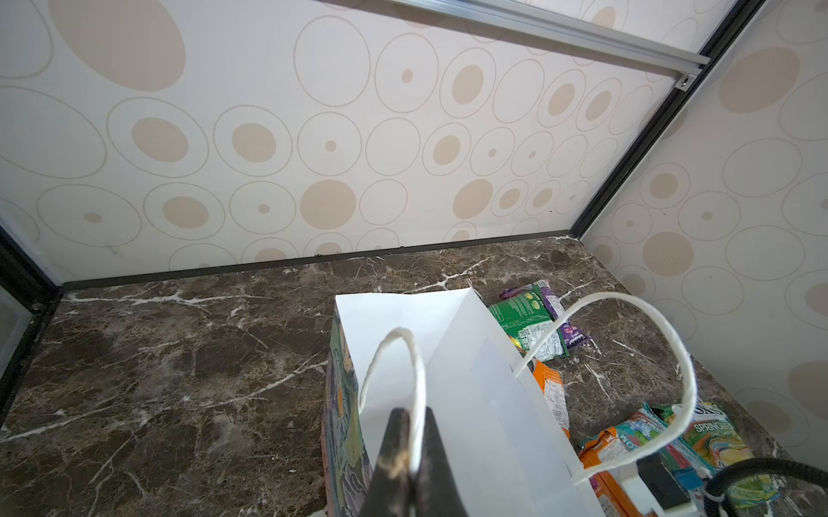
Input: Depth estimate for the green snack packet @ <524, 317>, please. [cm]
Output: About 52 cm.
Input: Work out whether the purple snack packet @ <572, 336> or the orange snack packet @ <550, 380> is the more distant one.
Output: The purple snack packet.
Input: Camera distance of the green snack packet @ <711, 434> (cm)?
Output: About 46 cm.
